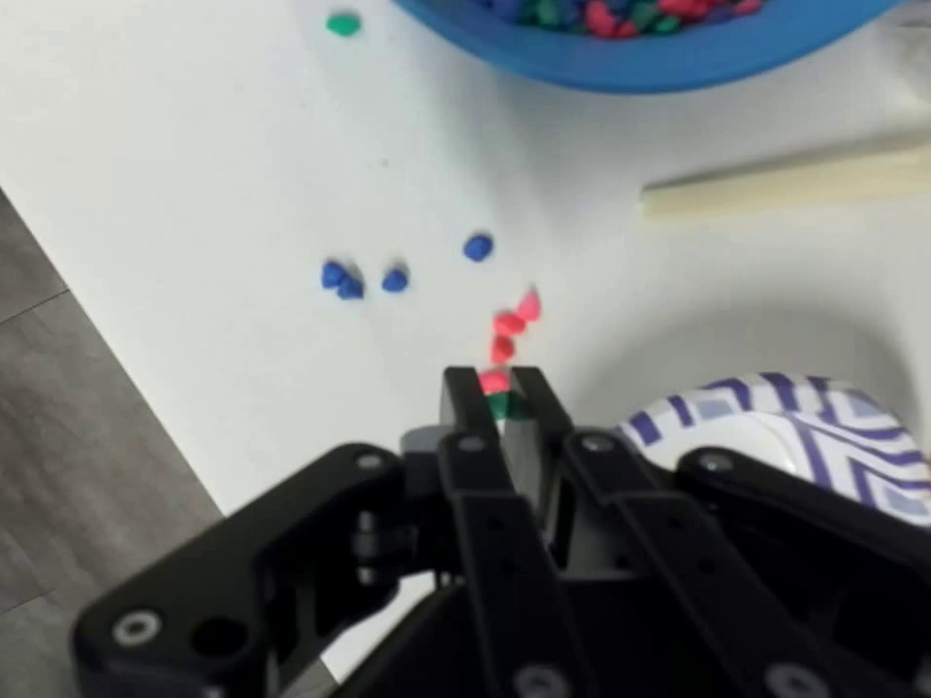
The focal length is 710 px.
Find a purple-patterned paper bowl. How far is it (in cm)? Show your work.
Position in the image: (852, 446)
Opposite edges: (655, 401), (928, 464)
Span in pixels = √((928 − 655)² + (464 − 401)²) = 280 px
True span ≈ 8.9 cm
Depth = focal length × true span ÷ span in pixels = 710 × 8.9 ÷ 280 = 22.6 cm
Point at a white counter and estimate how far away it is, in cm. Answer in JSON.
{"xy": [203, 213], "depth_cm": 21.7}
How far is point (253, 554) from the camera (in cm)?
9.9
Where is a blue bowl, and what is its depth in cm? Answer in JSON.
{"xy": [638, 75], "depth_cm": 15.1}
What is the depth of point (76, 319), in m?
1.138
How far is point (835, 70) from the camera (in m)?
0.215
